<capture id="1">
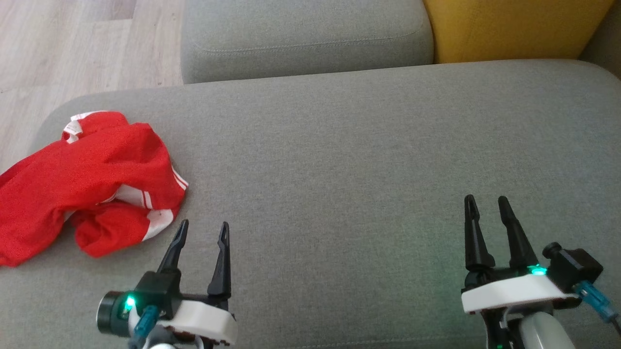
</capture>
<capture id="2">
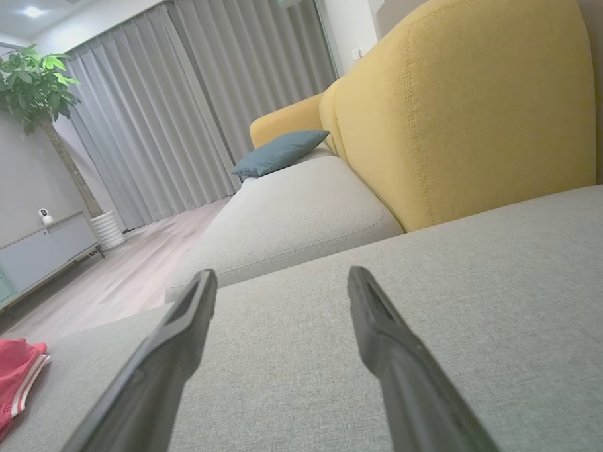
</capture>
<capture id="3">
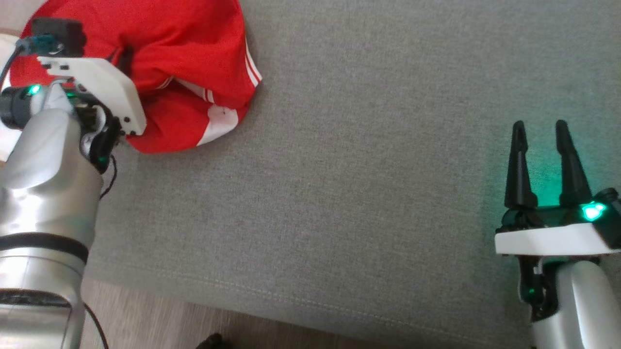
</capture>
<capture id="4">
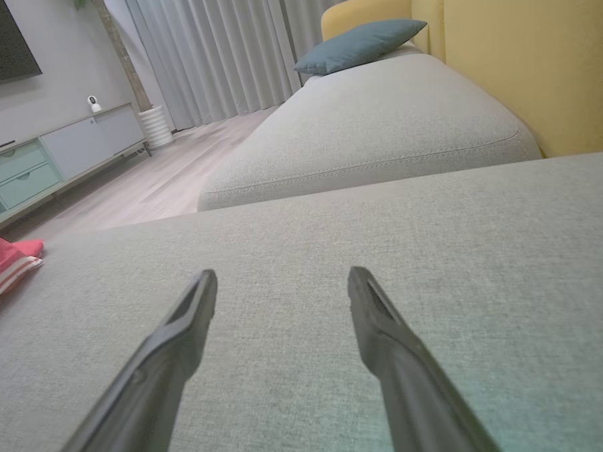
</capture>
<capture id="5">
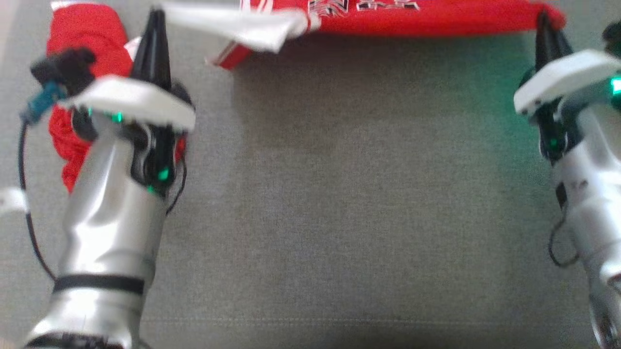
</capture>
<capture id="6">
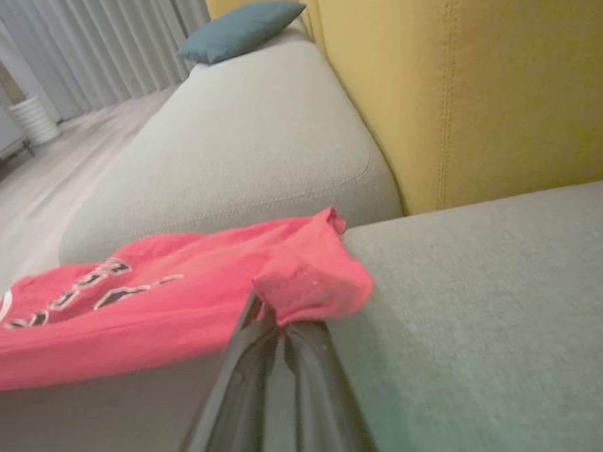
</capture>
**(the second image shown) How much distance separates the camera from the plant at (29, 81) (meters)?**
2.70 m

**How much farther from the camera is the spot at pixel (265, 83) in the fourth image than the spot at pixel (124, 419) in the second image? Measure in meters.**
3.53 m

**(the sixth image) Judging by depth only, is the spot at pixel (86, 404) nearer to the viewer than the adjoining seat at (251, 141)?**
Yes

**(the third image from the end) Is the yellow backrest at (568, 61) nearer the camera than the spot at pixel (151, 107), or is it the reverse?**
The yellow backrest at (568, 61)

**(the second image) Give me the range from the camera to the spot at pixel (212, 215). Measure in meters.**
3.14 m

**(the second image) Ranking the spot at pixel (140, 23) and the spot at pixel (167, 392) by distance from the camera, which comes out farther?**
The spot at pixel (140, 23)

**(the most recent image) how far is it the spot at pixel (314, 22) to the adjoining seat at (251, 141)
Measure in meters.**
1.07 m

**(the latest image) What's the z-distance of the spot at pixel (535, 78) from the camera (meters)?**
0.32 m

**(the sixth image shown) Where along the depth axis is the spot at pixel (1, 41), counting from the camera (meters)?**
2.82 m

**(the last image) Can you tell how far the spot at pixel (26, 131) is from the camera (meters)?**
2.57 m

